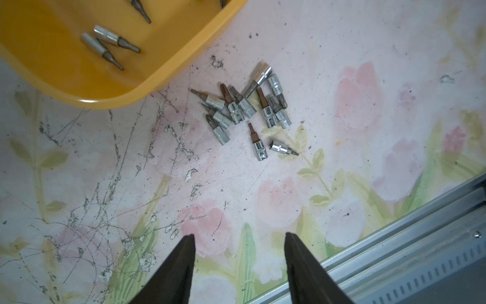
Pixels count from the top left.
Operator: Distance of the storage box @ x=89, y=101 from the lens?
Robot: approximately 9.9 centimeters
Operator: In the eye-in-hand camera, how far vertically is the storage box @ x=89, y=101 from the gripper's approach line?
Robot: up: 6.6 centimeters
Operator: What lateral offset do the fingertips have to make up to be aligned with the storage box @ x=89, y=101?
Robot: left: 8.8 centimeters
